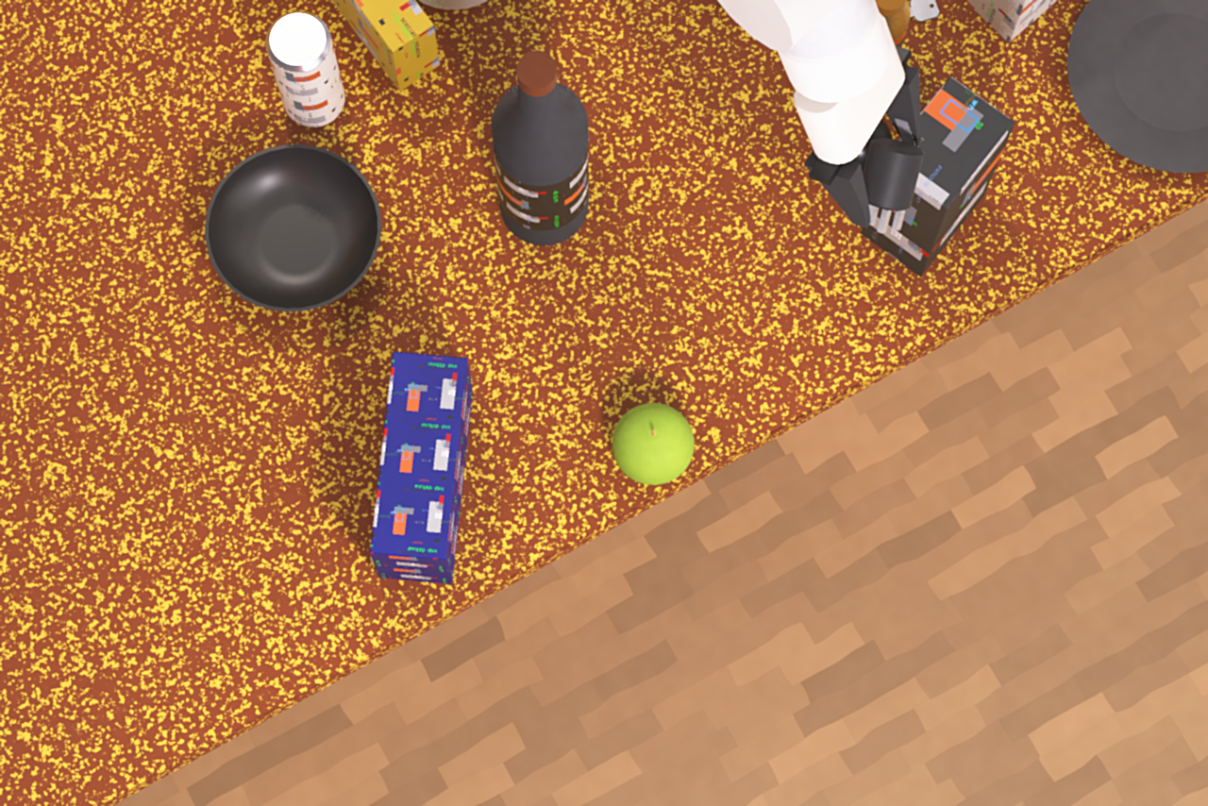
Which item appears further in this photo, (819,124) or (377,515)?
(377,515)

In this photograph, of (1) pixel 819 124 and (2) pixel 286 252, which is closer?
(1) pixel 819 124

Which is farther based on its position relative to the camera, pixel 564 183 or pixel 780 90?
pixel 780 90

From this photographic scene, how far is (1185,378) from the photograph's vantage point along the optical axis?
2970mm

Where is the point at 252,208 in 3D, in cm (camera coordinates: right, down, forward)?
(-29.8, -16.5, 226.5)

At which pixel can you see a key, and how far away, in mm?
(923, 9), 2319 mm

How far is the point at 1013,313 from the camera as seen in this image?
2.99m

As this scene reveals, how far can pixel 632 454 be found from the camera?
2.16 metres

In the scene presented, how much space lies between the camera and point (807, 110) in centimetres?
176.7

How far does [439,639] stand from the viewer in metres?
2.89

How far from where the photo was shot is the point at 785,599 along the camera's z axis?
114.35 inches

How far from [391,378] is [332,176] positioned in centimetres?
22.5

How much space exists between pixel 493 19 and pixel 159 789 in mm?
989

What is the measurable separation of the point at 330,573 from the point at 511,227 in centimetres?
32.9

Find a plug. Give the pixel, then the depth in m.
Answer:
(891, 179), 1.881 m

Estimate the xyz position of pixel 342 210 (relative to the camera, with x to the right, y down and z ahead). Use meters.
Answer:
(-0.222, -0.163, 2.266)

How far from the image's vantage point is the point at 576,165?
211.2cm

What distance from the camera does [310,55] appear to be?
2166 millimetres

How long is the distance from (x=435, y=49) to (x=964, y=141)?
1.533ft
